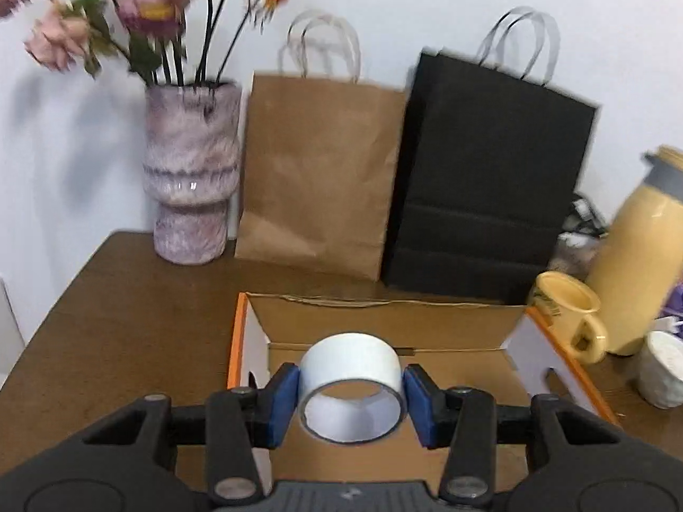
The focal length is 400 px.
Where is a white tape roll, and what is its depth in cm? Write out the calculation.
Location: (350, 362)
Endpoints: (299, 388), (403, 388)
Span in the image = 403 - 299 = 104 px
Real span ~ 3.7 cm
Depth = focal length * real span / span in the image = 400 * 3.7 / 104 = 14.2 cm
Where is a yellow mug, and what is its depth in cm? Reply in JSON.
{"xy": [567, 310], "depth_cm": 45.6}
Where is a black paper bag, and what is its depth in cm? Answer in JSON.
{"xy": [488, 188], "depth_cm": 49.6}
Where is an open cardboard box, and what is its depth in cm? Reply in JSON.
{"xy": [520, 347], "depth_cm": 43.3}
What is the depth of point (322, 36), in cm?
47.0
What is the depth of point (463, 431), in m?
0.081
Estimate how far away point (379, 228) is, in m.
0.543
